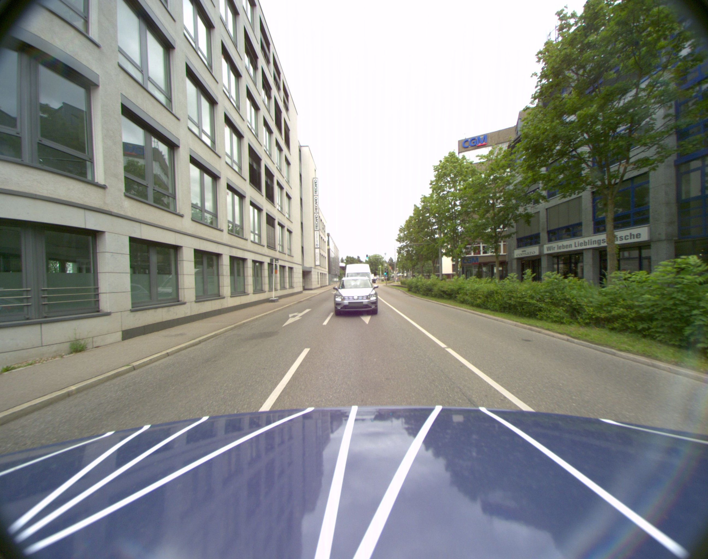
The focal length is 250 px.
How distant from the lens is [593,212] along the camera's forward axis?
16.0 metres

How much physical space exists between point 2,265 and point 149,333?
125 inches

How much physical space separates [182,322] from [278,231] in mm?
12567

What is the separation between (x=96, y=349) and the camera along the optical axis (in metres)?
5.82

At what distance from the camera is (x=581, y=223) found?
16888 mm

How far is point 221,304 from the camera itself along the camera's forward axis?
1117 cm

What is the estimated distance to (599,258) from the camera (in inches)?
633

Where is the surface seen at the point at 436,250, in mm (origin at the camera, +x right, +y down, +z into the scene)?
(10693, -4216, 32713)

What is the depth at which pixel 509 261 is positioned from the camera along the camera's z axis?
27383 mm

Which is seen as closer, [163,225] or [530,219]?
[163,225]

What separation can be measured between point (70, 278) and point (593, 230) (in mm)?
24442

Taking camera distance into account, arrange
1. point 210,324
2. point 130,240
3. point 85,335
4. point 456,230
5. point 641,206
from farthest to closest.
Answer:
point 456,230, point 641,206, point 210,324, point 130,240, point 85,335

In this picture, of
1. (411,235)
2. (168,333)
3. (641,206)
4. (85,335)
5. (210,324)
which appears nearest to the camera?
(85,335)

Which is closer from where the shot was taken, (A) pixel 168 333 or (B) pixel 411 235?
(A) pixel 168 333

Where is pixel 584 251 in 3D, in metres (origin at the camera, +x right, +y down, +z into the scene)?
(15.34, -2.07, 16.62)

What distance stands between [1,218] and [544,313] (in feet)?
41.7

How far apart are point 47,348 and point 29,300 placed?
3.33 ft

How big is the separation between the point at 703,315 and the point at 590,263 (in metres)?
15.7

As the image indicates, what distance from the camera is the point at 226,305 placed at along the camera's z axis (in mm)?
11609

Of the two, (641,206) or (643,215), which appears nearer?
(643,215)

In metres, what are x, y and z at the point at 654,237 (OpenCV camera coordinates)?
(15.35, -2.32, 12.74)

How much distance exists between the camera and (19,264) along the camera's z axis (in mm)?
4918

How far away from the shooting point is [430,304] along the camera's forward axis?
1588cm
